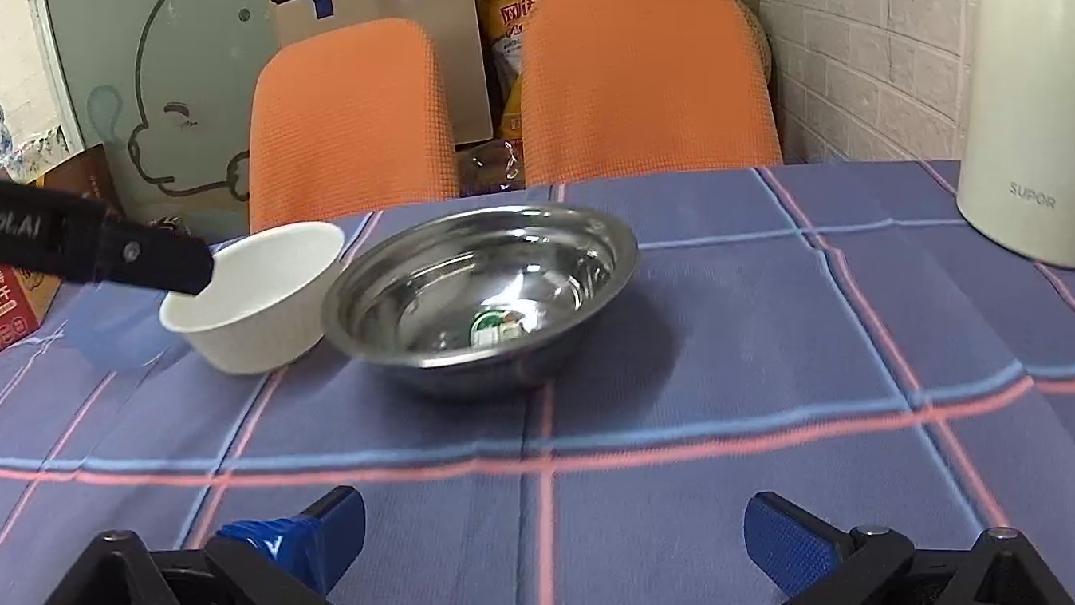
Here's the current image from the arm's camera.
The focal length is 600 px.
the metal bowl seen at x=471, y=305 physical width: 0.13m
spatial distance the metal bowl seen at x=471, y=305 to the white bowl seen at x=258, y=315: 0.11m
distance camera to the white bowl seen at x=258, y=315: 0.26m
